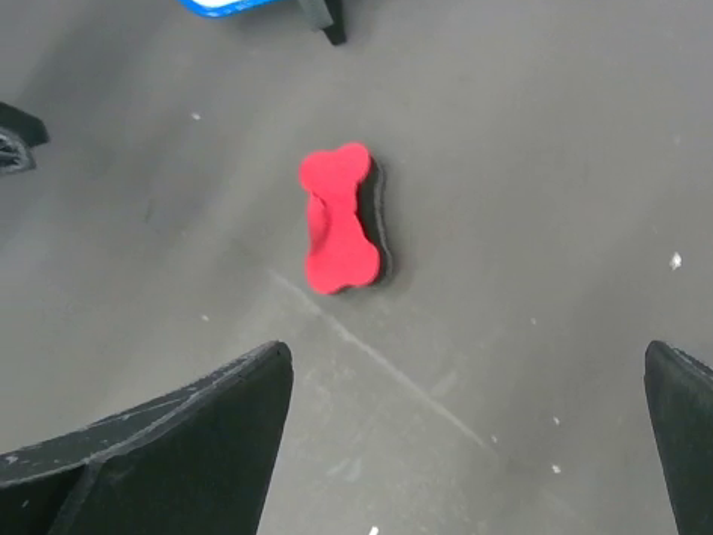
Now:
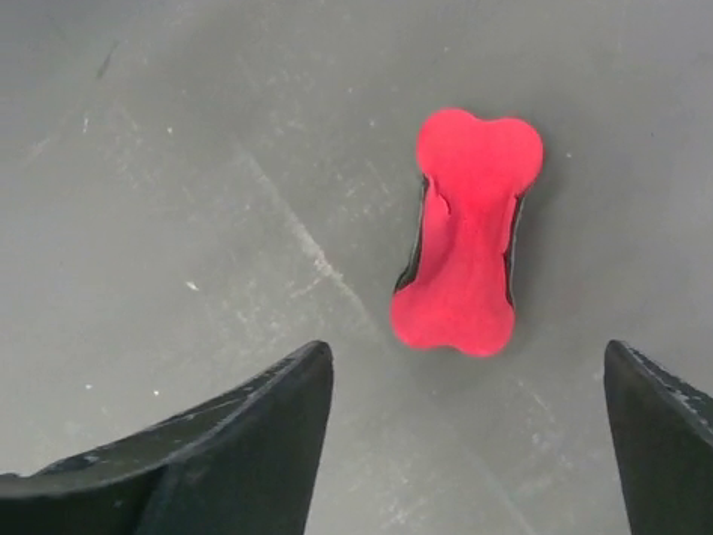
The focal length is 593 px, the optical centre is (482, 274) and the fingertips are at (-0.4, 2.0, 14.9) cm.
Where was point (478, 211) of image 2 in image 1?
[339, 198]
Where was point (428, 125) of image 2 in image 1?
[304, 165]
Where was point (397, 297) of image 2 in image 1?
[307, 266]
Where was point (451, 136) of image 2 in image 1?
[316, 165]
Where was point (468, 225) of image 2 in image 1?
[336, 208]
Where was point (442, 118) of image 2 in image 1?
[310, 158]
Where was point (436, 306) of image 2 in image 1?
[330, 262]
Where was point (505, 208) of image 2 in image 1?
[352, 190]
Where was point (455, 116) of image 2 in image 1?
[317, 155]
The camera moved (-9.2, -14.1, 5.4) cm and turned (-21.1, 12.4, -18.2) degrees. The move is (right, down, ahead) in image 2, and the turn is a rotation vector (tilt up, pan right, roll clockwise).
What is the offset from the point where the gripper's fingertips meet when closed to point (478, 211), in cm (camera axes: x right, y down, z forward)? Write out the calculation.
Match in image 1: (339, 198)
Lens distortion: small
Without the rotation = (339, 198) rotated by (21.1, -12.4, 18.2) degrees = (240, -139)
Shift in y = -139 - 211 = -350 px
Pixels from centre = -139 - 274 = -413 px
Depth = (focal length × move down - pixels from centre × move ahead) / shift = (593 × (-14.1) - (-413) × 5.4) / (-350) = (-8361.3 - (-2230.2)) / (-350) = -6131.1 / (-350) = 17.5 cm
Right of the camera = (x - centre x) × depth / focal length = (478 - 482) × 17.5 / 593 = -0.1 cm
Down from the camera = (y - centre y) × depth / focal length = (211 - 274) × 17.5 / 593 = -1.9 cm
From the fingertips = (right, down, depth) - fingertips = (-0.1, -1.9, 17.5) - (-0.4, 2.0, 14.9) = (0.3, -3.9, 2.6) cm
Is that point where the fingertips would close? no
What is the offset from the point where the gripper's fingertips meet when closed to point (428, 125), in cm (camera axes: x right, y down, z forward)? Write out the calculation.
Match in image 1: (304, 165)
Lens distortion: small
Without the rotation = (304, 165) rotated by (21.1, -12.4, 18.2) degrees = (202, -206)
Shift in y = -206 - 125 = -331 px
Pixels from centre = -206 - 274 = -480 px
Depth = (focal length × move down - pixels from centre × move ahead) / shift = (593 × (-14.1) - (-480) × 5.4) / (-331) = (-8361.3 - (-2592)) / (-331) = -5769.3 / (-331) = 17.4 cm
Right of the camera = (x - centre x) × depth / focal length = (428 - 482) × 17.4 / 593 = -1.6 cm
Down from the camera = (y - centre y) × depth / focal length = (125 - 274) × 17.4 / 593 = -4.4 cm
From the fingertips = (right, down, depth) - fingertips = (-1.6, -4.4, 17.4) - (-0.4, 2.0, 14.9) = (-1.2, -6.4, 2.5) cm
Is that point where the fingertips would close? no
